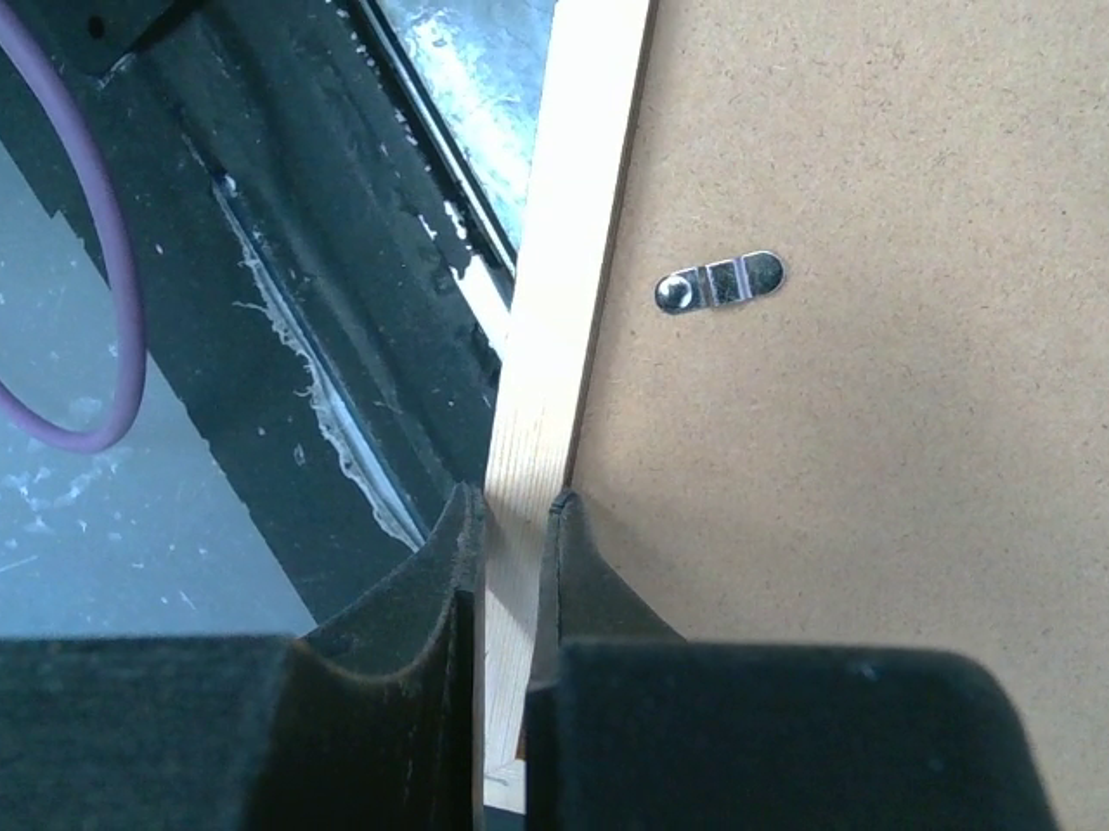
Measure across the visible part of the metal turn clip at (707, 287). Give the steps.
Physical size ≈ 2.4 cm
Edges: (655, 300), (784, 269)
Size in pixels = √((784 − 655)² + (300 − 269)²) = 133 px
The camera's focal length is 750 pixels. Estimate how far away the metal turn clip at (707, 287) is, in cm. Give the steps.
Distance from the camera = focal length × physical size / size in pixels = 750 × 2.4 / 133 = 13.5 cm
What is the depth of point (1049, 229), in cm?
13.2
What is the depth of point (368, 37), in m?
0.202
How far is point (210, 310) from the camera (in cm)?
23.5
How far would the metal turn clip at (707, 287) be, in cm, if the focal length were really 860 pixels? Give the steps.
Distance from the camera = focal length × physical size / size in pixels = 860 × 2.4 / 133 = 15.5 cm
